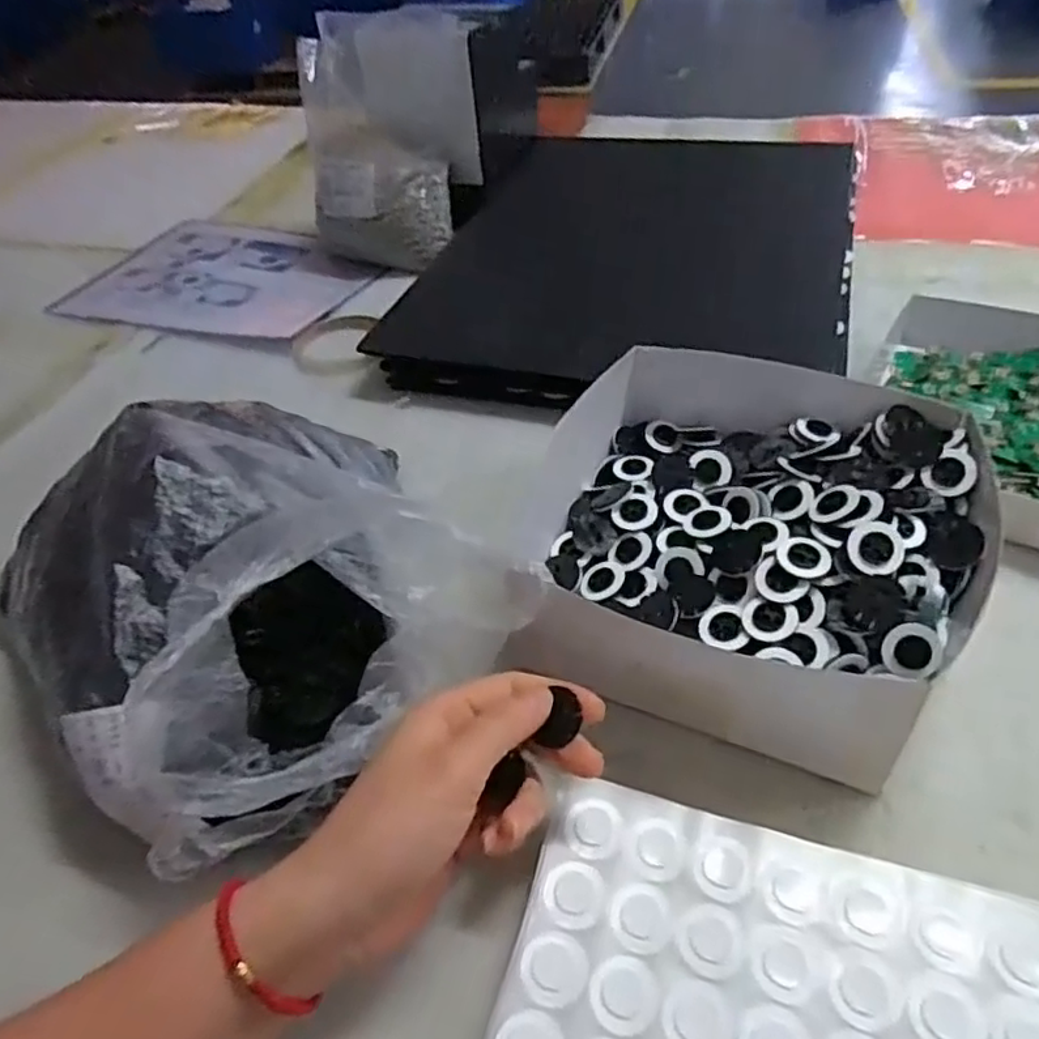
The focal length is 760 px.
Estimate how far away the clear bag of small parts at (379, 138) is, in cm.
74.1
